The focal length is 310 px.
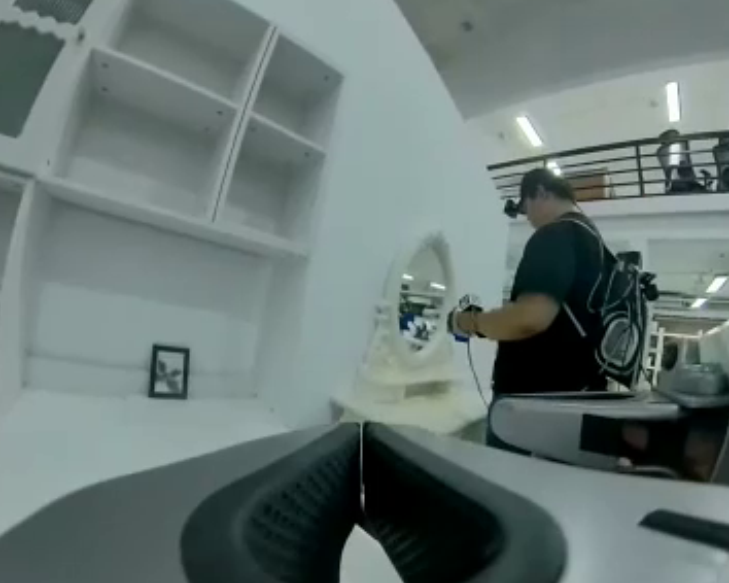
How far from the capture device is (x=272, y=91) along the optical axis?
3.391ft

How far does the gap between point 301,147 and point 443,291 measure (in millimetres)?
1292

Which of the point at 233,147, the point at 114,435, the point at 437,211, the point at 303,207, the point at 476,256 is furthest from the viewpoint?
the point at 476,256

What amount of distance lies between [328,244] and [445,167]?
105.1 centimetres

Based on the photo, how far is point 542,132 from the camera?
14.143ft

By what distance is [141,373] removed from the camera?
2.724 ft

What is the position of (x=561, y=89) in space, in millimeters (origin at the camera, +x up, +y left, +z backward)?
(3064, -3029, -3755)

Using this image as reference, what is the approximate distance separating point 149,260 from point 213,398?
49.7 centimetres

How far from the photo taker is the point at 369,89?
1378 mm

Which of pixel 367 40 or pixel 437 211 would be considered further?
pixel 437 211

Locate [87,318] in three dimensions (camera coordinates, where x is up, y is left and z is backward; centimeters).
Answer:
(-8.9, 80.4, -73.4)

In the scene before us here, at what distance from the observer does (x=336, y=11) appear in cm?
119.5

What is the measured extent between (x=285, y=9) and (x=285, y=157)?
2.442 ft

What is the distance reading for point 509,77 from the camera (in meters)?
4.026

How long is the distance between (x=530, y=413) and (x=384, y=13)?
6.882 ft

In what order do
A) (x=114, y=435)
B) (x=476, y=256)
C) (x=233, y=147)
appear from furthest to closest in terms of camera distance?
(x=476, y=256) > (x=233, y=147) > (x=114, y=435)

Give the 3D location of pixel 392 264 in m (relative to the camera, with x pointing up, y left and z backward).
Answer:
(0.135, -0.141, -1.562)

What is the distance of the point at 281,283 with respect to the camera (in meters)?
1.040

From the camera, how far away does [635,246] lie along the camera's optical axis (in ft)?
11.130

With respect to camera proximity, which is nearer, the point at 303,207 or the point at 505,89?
the point at 303,207

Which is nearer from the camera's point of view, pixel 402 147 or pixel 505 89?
pixel 402 147

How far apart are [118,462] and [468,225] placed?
213.9cm

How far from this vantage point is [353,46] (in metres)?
1.286
